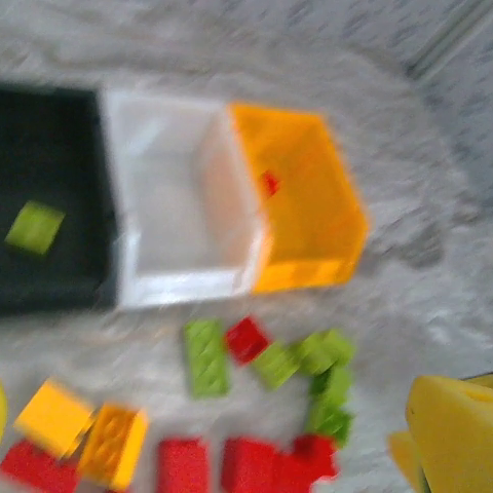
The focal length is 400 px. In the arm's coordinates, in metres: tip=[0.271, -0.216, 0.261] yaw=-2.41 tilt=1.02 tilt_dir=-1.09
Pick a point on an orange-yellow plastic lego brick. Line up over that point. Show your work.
Orange-yellow plastic lego brick: pixel (111, 452)
Where the gripper would land: (81, 451)
Offset right in the image ≈ 0.020 m
Offset up in the image ≈ 0.000 m
Image right, in the arm's axes = (cos(yaw), sin(yaw)) = (cos(-2.41), sin(-2.41)) = (-0.744, -0.668)
Image up, in the arm's axes = (-sin(yaw), cos(yaw)) = (0.668, -0.744)
Move = offset right × image right + offset up × image up = 0.020 × (-0.744, -0.668) + 0.000 × (0.668, -0.744) = (-0.015, -0.013) m
Target = tip + move = (0.271, -0.216) + (-0.015, -0.013) = (0.256, -0.229) m
Distance to move = √((-0.015)² + (-0.013)²) = 0.01985 m
Lined up to begin with (within 0.02 m)? 0.01985 < 0.02, so yes
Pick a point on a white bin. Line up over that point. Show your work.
White bin: pixel (191, 216)
Where the gripper would land: (81, 451)
Offset right in the image ≈ 0.078 m
Offset up in the image ≈ 0.219 m
Image right, in the arm's axes = (cos(yaw), sin(yaw)) = (cos(-2.41), sin(-2.41)) = (-0.744, -0.668)
Image up, in the arm's axes = (-sin(yaw), cos(yaw)) = (0.668, -0.744)
Move = offset right × image right + offset up × image up = 0.078 × (-0.744, -0.668) + 0.219 × (0.668, -0.744) = (0.088, -0.215) m
Target = tip + move = (0.271, -0.216) + (0.088, -0.215) = (0.359, -0.431) m
Distance to move = √(0.088² + (-0.215)²) = 0.232 m
Lined up to begin with (within 0.02 m)? 0.232 ≥ 0.02, so no
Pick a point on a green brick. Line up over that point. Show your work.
Green brick: pixel (202, 334)
Where the gripper would land: (81, 451)
Offset right in the image ≈ 0.090 m
Offset up in the image ≈ 0.094 m
Image right, in the arm's axes = (cos(yaw), sin(yaw)) = (cos(-2.41), sin(-2.41)) = (-0.744, -0.668)
Image up, in the arm's axes = (-sin(yaw), cos(yaw)) = (0.668, -0.744)
Move = offset right × image right + offset up × image up = 0.090 × (-0.744, -0.668) + 0.094 × (0.668, -0.744) = (-0.004, -0.130) m
Target = tip + move = (0.271, -0.216) + (-0.004, -0.130) = (0.267, -0.346) m
Distance to move = √((-0.004)² + (-0.130)²) = 0.130 m
Lined up to begin with (within 0.02 m)? 0.130 ≥ 0.02, so no
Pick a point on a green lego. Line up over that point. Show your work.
Green lego: pixel (36, 226)
Where the gripper would land: (81, 451)
Offset right in the image ≈ -0.061 m
Offset up in the image ≈ 0.161 m
Image right, in the arm's axes = (cos(yaw), sin(yaw)) = (cos(-2.41), sin(-2.41)) = (-0.744, -0.668)
Image up, in the arm's axes = (-sin(yaw), cos(yaw)) = (0.668, -0.744)
Move = offset right × image right + offset up × image up = -0.061 × (-0.744, -0.668) + 0.161 × (0.668, -0.744) = (0.153, -0.079) m
Target = tip + move = (0.271, -0.216) + (0.153, -0.079) = (0.424, -0.295) m
Distance to move = √(0.153² + (-0.079)²) = 0.172 m
Lined up to begin with (within 0.02 m)? 0.172 ≥ 0.02, so no
